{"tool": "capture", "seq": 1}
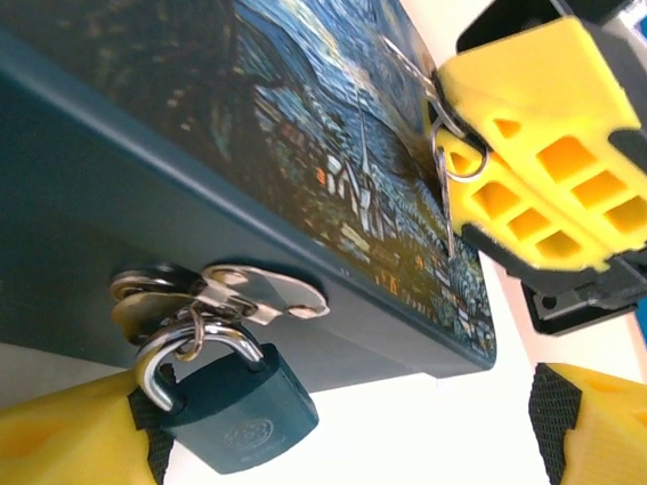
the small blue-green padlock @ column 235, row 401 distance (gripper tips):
26mm.
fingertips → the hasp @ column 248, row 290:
41mm.
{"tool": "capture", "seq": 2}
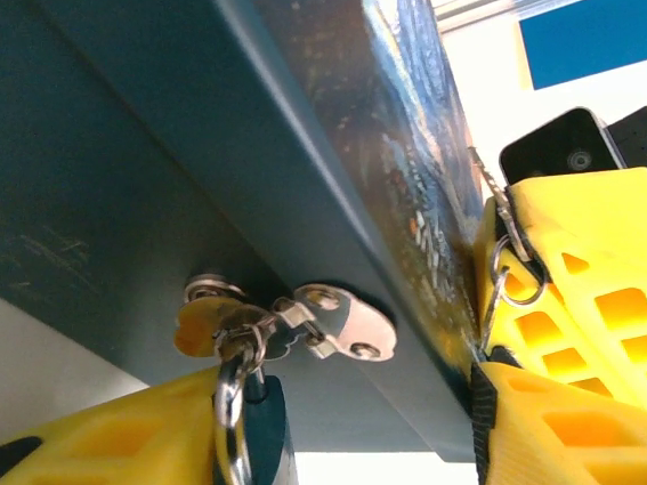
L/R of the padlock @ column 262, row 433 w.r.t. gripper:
Left.
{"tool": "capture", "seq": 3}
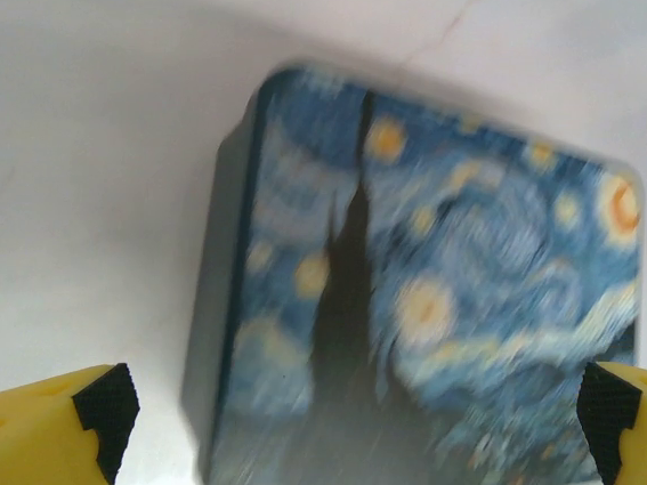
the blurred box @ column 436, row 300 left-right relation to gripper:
Right.
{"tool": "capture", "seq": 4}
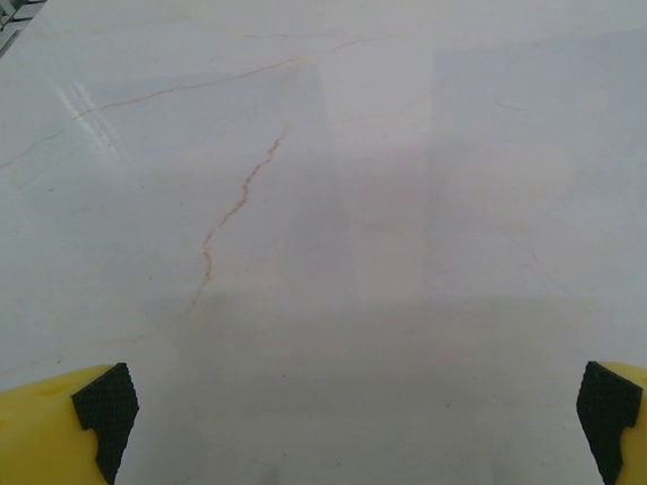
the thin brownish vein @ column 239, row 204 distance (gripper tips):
127mm.
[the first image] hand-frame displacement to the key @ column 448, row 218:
Right: 24mm; up: 24mm; forward: 31mm.
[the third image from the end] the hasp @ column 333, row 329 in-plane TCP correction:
Left: 4mm; up: 19mm.
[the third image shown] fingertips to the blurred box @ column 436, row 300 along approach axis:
51mm.
